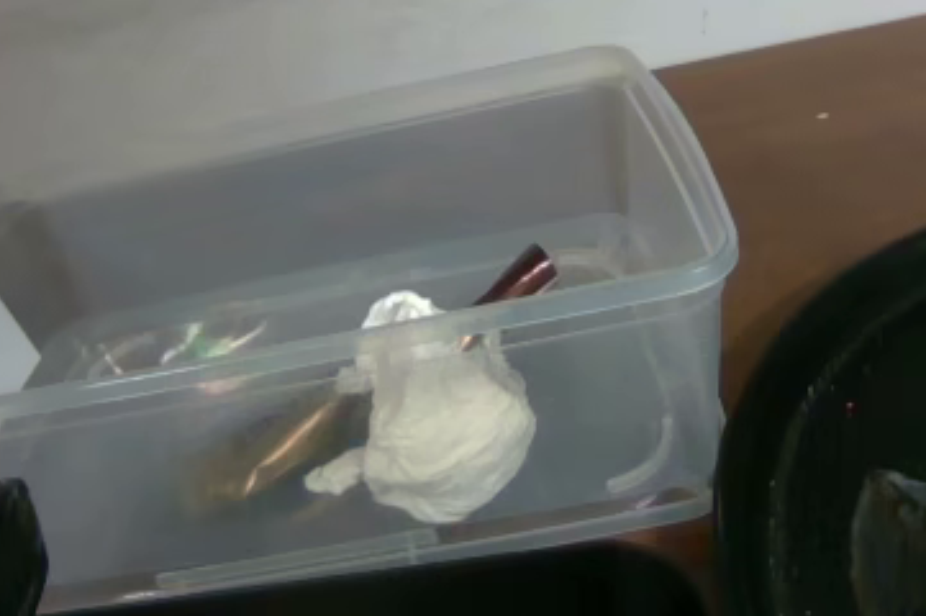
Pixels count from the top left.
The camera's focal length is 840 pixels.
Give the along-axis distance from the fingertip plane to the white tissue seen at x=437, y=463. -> Around 14.4 centimetres forward.
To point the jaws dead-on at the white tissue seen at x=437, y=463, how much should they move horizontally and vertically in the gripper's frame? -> Move the gripper 0.5 centimetres left and 12.1 centimetres down.
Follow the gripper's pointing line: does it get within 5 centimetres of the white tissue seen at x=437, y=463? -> no
